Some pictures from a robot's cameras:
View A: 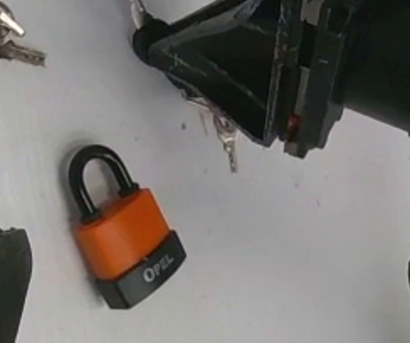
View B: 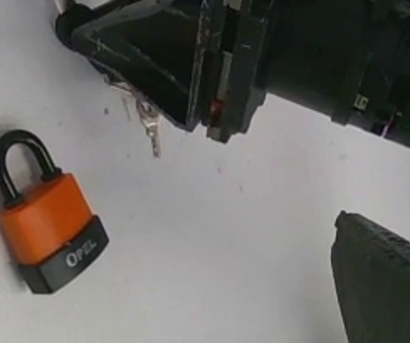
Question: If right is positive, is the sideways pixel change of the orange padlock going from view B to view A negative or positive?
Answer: positive

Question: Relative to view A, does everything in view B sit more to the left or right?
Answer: left

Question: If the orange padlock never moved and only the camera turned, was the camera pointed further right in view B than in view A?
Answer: yes

